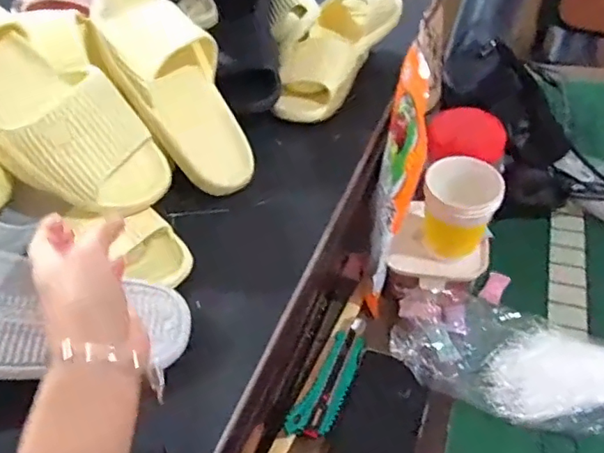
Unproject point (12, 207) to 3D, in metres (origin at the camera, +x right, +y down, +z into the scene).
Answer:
(-0.294, -0.019, 0.521)

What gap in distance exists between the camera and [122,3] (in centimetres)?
59.2

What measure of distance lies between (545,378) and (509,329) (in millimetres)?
57

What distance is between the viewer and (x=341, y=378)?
0.534m

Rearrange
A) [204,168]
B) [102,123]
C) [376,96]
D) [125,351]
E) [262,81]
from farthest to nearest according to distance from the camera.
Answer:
[376,96], [262,81], [204,168], [102,123], [125,351]

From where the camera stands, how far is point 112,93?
480 mm

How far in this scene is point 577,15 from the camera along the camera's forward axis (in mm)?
1440

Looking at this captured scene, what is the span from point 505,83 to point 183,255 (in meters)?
0.521

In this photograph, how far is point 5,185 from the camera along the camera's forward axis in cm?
48.3

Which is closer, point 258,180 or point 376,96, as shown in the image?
point 258,180

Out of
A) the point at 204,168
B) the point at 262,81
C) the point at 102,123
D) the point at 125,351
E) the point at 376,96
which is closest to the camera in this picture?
the point at 125,351

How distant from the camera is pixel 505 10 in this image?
1509 mm

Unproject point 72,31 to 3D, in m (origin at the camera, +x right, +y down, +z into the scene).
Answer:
(-0.237, -0.200, 0.540)

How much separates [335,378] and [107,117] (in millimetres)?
335

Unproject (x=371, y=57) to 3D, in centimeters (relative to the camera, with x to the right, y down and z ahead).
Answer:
(10.2, -25.3, 81.7)

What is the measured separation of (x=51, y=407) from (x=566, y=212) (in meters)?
0.656

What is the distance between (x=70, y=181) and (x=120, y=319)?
22.7 cm

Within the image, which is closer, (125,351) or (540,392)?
(125,351)

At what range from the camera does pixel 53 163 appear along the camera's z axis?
45.6cm

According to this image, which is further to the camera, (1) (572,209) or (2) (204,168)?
(1) (572,209)

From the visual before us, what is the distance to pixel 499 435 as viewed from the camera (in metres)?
0.506

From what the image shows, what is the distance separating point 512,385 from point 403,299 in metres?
0.143

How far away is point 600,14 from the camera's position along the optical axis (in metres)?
1.422
